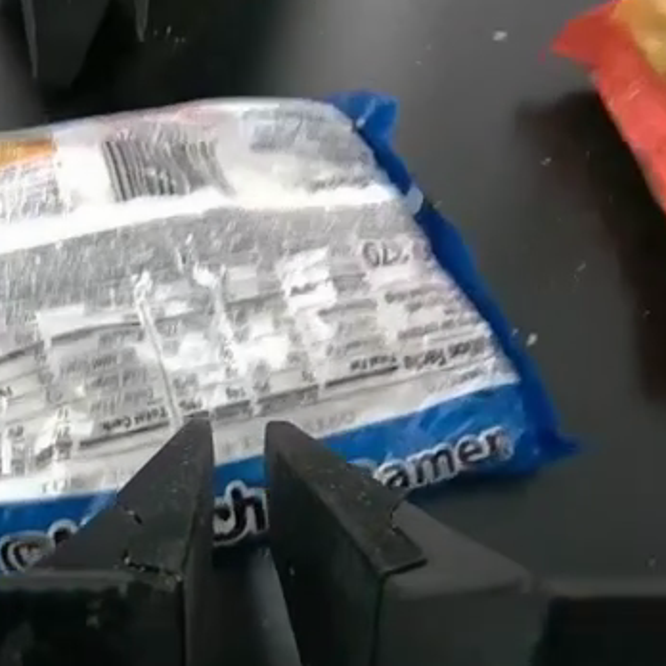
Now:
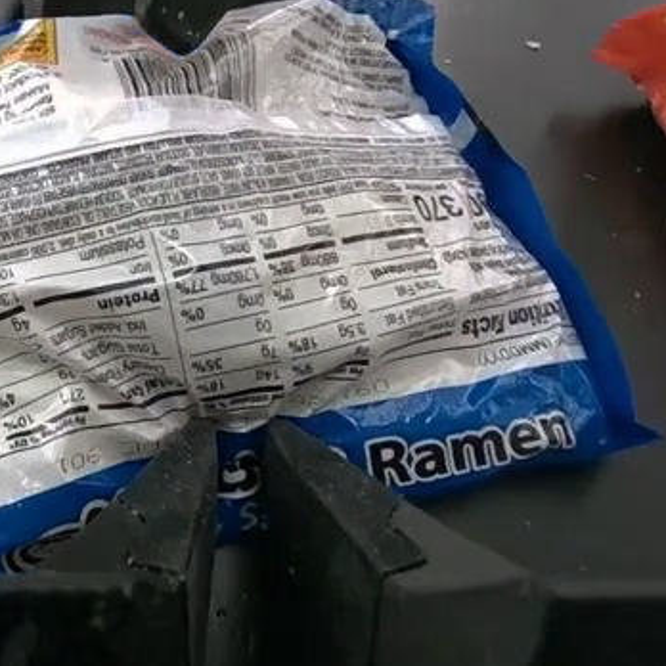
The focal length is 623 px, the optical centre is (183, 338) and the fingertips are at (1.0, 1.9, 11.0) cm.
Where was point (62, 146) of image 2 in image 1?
[72, 226]
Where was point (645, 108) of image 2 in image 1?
[595, 95]
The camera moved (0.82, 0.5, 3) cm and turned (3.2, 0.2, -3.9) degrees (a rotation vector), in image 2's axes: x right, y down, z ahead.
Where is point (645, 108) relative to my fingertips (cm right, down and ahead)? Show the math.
Match in image 1: (595, 95)
Lens distortion: small
Corrected for the turn = (595, 95) rotated by (-3.2, -0.2, 3.9) degrees = (598, 162)
Shift in y = 162 − 108 = 54 px
Pixels from centre = 162 − 338 = -176 px
Depth = (focal length × move down − pixels from centre × move ahead) ÷ shift = (623 × 0.5 − (-176) × 3) ÷ 54 = (311.5 − (-528)) ÷ 54 = 839.5 ÷ 54 = 15.5 cm
Right of the camera ≈ 11.7 cm
Down from the camera ≈ -5.9 cm
From the fingertips = (right, down, depth) − fingertips = (11.7, -5.9, 15.5) − (1.0, 1.9, 11.0) = (10.7, -7.8, 4.5) cm
If I closed now, would that point be between the fingertips? no
